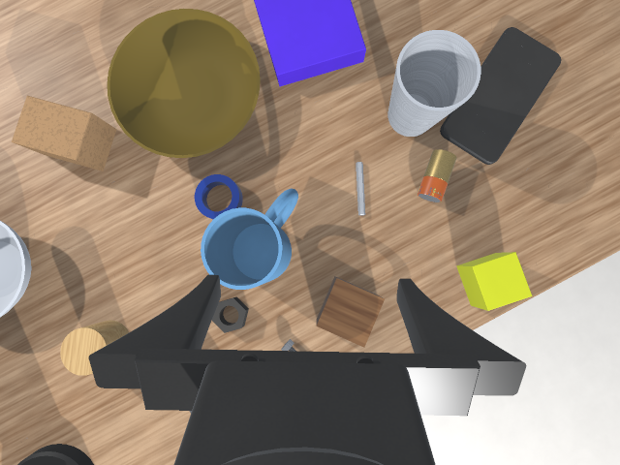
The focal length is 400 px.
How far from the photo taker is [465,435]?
1.039 meters

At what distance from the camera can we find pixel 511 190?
1.410 feet

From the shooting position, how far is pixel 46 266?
0.435m

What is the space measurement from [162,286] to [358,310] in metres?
0.215

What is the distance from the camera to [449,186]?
1.416ft

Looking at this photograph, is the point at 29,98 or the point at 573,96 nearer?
the point at 29,98

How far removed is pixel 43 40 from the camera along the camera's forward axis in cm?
45.4

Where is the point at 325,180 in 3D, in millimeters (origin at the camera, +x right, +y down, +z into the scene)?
(18, -57, 435)

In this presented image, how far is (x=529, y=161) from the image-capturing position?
0.432 metres

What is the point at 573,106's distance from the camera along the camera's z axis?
0.435 metres

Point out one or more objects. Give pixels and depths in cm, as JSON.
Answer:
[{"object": "mug", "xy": [249, 244], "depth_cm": 42.8}, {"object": "cube", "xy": [349, 311], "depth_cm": 37.5}, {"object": "block", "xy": [494, 280], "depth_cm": 38.0}, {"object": "nut", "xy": [223, 322], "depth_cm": 41.4}, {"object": "cup", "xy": [431, 80], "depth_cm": 40.3}, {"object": "battery", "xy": [437, 175], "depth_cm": 40.7}]

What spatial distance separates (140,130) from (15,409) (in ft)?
1.077

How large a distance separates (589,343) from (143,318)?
1128 mm

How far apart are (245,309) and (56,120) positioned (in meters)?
0.268

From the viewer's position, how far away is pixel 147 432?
1.378 feet

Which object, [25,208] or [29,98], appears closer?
[29,98]

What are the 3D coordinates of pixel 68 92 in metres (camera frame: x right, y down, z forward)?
(-0.274, -0.159, 0.449)
